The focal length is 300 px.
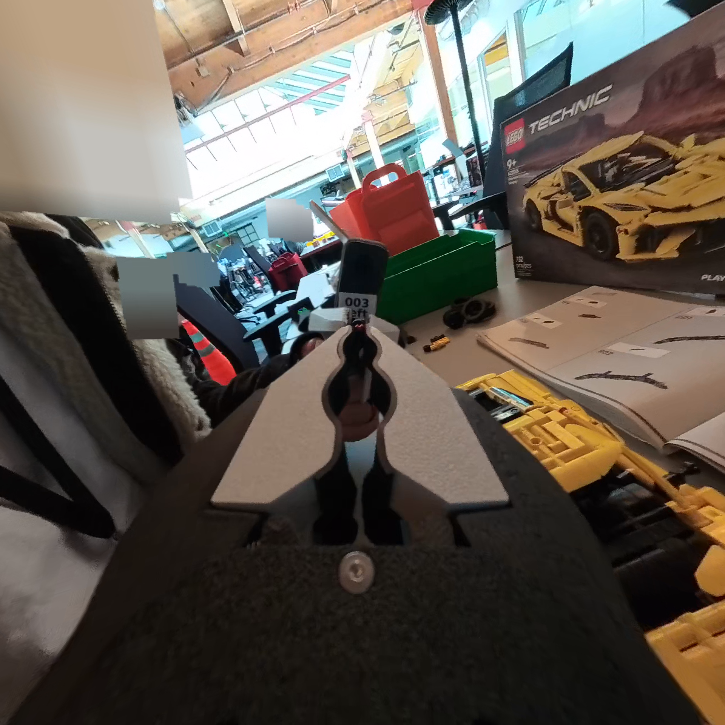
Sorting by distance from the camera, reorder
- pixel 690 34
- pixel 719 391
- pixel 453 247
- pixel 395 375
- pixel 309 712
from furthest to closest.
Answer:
pixel 453 247 > pixel 690 34 > pixel 719 391 > pixel 395 375 > pixel 309 712

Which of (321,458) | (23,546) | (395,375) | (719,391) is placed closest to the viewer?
(321,458)

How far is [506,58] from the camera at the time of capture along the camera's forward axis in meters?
4.69

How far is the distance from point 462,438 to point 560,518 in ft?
0.08

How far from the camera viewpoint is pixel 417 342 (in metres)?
0.54

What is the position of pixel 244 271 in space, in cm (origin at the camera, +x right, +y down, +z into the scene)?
(-184.3, -142.9, 476.6)

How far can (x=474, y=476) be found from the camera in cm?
6.9

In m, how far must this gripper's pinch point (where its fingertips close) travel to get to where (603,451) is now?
0.15

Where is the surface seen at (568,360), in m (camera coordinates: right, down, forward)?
(0.231, -0.002, 0.341)

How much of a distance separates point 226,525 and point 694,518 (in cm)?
21.4

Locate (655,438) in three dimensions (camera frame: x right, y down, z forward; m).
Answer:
(0.217, 0.056, 0.225)

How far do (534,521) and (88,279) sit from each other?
0.29m

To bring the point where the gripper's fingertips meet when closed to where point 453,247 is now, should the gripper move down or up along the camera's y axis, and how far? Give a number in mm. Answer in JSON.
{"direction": "up", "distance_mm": 271}

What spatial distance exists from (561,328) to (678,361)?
140 millimetres

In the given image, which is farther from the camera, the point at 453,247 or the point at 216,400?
the point at 453,247

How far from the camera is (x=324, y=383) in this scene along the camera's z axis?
0.320 ft

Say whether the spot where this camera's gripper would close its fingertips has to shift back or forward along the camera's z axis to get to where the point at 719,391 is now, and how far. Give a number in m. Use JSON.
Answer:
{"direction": "forward", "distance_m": 0.078}

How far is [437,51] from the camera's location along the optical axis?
13.620 feet

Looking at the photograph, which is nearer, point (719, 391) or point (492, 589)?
point (492, 589)

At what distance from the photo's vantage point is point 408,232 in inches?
43.69

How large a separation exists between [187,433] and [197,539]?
24.1 cm

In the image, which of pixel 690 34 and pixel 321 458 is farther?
pixel 690 34

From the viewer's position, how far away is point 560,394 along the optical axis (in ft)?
1.02

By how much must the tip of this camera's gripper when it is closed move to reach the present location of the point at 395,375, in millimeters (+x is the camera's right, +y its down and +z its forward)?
(12, 19, -51)

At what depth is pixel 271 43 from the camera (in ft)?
12.35

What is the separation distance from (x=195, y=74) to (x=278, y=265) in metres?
2.90

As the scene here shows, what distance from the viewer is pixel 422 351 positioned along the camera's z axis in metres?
0.50
